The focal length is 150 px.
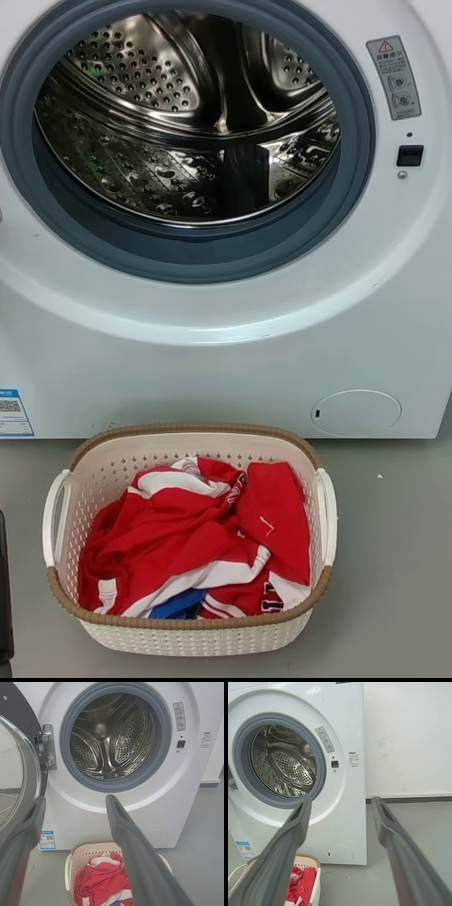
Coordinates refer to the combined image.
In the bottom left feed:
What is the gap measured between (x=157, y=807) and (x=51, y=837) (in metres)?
0.437

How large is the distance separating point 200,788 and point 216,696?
40.22 inches

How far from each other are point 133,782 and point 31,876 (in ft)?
1.786

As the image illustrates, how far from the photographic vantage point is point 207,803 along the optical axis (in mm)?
1163

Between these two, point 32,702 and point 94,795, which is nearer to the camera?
point 32,702

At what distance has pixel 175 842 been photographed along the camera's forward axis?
731 mm

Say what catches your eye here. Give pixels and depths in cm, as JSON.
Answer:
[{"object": "white washing machine", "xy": [164, 806], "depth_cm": 61.3}, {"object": "white woven laundry basket", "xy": [84, 856], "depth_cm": 57.3}, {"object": "washing machine door", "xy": [28, 719], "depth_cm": 32.4}]

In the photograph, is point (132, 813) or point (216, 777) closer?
point (132, 813)

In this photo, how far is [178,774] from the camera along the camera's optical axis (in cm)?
56.2

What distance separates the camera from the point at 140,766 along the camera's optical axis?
0.573 meters

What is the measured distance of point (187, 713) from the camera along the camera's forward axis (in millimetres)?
474

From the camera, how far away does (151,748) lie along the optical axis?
0.539m

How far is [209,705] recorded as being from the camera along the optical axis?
0.456 metres

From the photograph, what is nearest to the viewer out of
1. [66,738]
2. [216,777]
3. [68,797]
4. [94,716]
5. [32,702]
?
[32,702]

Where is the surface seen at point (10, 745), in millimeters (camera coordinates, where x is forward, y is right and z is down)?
(276, -207, -100)

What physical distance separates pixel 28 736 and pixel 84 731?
0.497 metres

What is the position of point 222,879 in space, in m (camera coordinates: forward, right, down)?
(0.669, 0.427, 0.333)

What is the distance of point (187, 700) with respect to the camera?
1.486 ft
